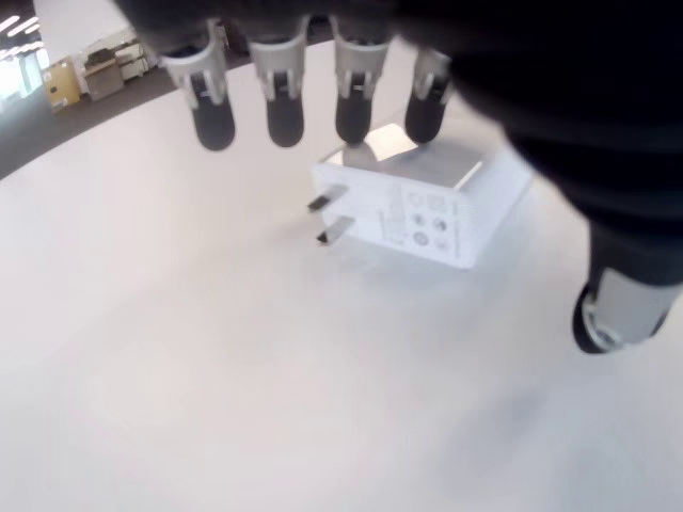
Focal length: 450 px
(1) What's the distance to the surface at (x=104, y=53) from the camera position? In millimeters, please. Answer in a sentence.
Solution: The surface at (x=104, y=53) lies at roughly 4298 mm from the camera.
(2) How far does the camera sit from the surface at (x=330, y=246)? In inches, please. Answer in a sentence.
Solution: The surface at (x=330, y=246) lies at roughly 6.7 in from the camera.
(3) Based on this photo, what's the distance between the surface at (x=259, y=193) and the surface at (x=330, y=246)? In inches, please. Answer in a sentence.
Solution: The estimated distance from the surface at (x=330, y=246) to the surface at (x=259, y=193) is 2.5 in.
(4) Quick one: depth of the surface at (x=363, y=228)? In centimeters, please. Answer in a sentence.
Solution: From the lens, the surface at (x=363, y=228) is about 16.7 cm away.
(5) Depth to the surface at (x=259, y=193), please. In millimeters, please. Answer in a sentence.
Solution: The depth of the surface at (x=259, y=193) is 213 mm.
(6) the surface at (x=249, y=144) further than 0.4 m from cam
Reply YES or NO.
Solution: NO
